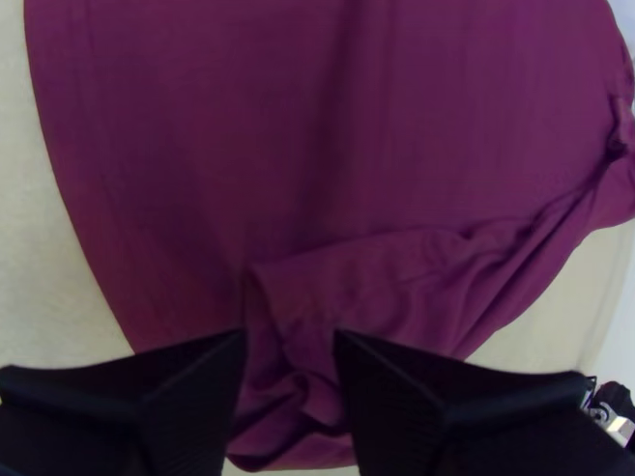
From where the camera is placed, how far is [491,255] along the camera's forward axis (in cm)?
16.4

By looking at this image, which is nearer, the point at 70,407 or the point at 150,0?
the point at 70,407

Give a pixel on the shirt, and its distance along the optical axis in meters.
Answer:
(313, 110), 0.114 meters

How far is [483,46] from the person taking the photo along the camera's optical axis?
0.468 feet

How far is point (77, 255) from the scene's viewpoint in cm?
9.1

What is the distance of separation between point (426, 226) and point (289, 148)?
0.237 feet

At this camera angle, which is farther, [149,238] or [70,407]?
[149,238]

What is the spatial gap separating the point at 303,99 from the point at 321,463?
15.1cm

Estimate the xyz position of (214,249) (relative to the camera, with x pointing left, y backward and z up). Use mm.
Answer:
(36, -113, -4)

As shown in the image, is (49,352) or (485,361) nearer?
(49,352)

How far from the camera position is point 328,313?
0.13 meters

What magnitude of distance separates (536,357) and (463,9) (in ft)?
1.12

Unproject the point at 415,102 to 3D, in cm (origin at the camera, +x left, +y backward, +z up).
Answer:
(-4.3, -13.1, 5.8)

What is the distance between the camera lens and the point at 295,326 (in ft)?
0.41

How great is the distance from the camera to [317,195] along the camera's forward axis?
12.1 cm

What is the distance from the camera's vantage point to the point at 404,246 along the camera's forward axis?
13.9 cm

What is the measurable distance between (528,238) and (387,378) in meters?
0.17

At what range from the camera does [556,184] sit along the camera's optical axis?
0.20 m
